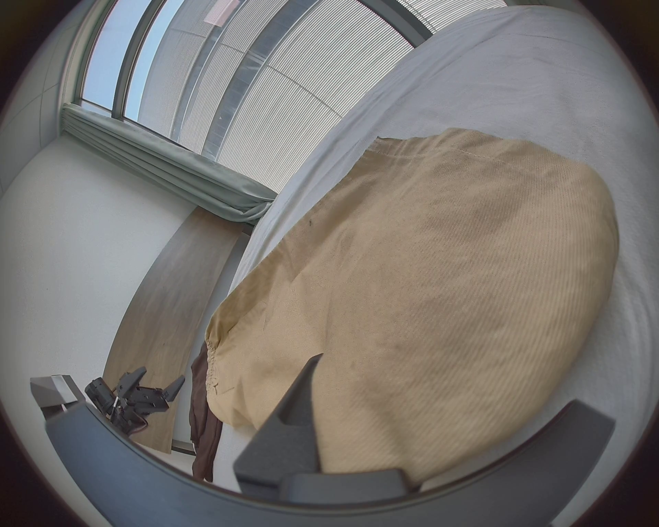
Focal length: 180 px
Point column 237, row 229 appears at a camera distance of 1.192 meters.
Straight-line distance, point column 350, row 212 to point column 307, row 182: 0.344 meters.
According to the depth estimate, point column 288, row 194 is 0.722 meters from the camera.
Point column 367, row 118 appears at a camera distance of 0.334 meters.
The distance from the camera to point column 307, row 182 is 0.458 meters.
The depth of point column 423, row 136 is 0.141 meters.
